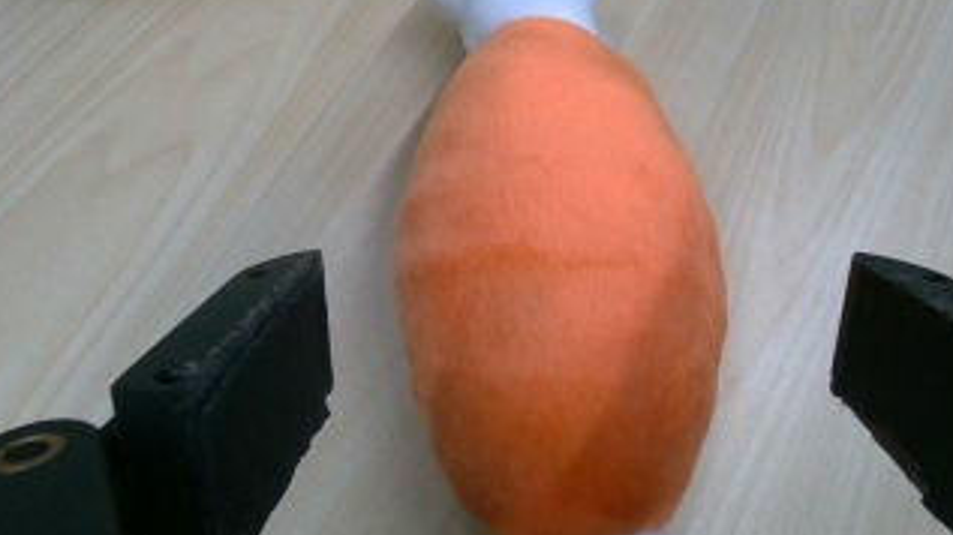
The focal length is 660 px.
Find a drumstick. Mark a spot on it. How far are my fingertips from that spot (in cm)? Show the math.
Where the fingertips would meet: at (581, 290), depth ≈ 11.4 cm
Drumstick: at (560, 278), depth ≈ 13.1 cm
Ahead = object depth − fingertip depth = 13.1 − 11.4 = 1.7 cm
Right of the fingertips ≈ -0.3 cm
Down from the fingertips ≈ -0.1 cm
Distance = √(ahead² + right² + down²) = √(1.7² + (-0.3)² + (-0.1)²) = 1.7 cm
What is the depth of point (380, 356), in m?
0.173
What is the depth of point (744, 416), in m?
0.176
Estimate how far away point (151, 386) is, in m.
0.062
